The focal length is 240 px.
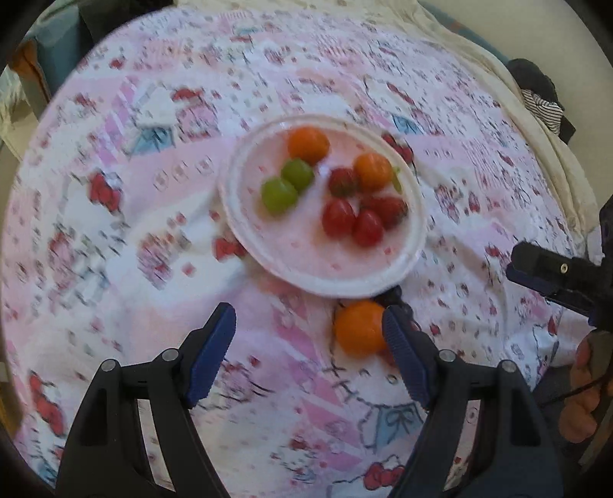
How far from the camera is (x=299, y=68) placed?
0.289 m

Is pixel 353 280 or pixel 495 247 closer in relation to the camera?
pixel 353 280

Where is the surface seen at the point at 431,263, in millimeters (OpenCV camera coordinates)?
(128, 18, 220)

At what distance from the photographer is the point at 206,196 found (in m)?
0.181

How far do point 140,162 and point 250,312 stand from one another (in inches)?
6.78

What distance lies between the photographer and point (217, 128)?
202 millimetres

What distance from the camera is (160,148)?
0.181 meters

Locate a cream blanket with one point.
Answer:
[517, 95]

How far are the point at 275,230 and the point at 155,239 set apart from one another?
0.104 m

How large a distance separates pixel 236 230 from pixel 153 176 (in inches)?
4.11

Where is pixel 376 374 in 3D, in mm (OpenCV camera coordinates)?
(54, 102, 161)

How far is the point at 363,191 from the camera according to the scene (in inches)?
8.85

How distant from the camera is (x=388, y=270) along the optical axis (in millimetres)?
193

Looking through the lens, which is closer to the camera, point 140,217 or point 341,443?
point 341,443

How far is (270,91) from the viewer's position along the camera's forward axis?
247 millimetres

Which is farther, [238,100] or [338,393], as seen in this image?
[238,100]

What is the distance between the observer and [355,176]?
0.215 meters

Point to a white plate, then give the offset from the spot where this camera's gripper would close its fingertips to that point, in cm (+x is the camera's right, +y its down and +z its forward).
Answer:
[227,191], offset (-6.3, -7.8, 4.6)

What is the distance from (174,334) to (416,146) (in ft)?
1.076
